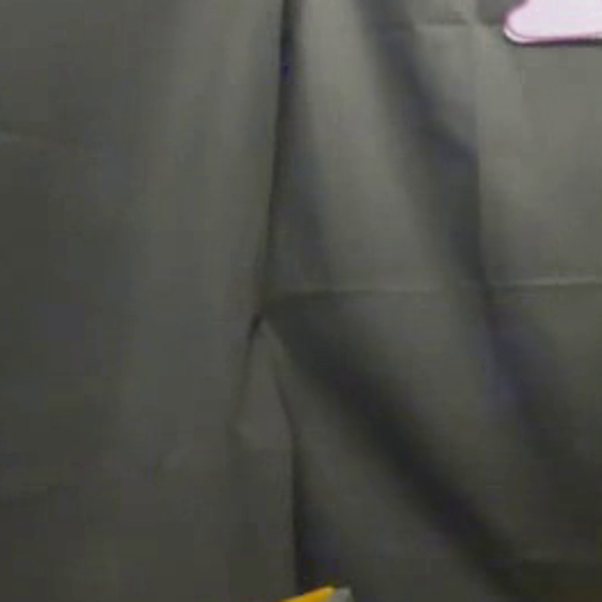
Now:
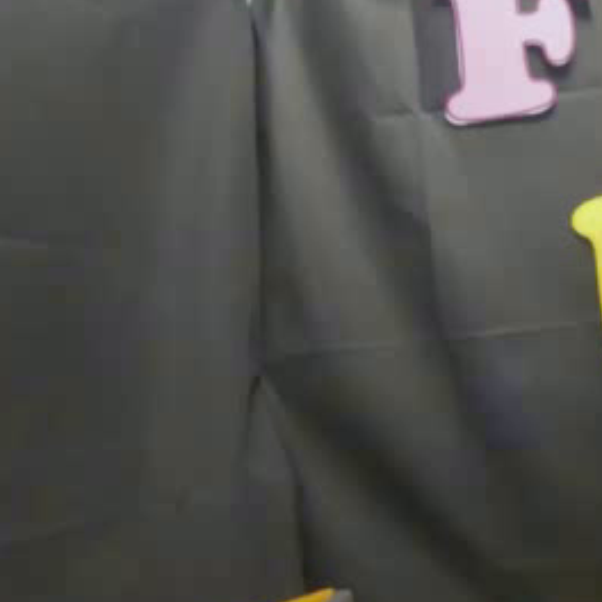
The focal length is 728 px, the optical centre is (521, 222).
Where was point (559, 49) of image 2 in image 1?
out of view
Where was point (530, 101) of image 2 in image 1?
out of view
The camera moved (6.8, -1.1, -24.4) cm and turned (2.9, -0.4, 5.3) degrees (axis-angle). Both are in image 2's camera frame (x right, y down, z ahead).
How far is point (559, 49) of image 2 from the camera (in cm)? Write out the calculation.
Match in image 1: out of view, so can't triangulate
Depth ≈ 123.3 cm
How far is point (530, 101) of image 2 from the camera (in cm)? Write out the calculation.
Match in image 1: out of view, so can't triangulate
Depth ≈ 122.4 cm
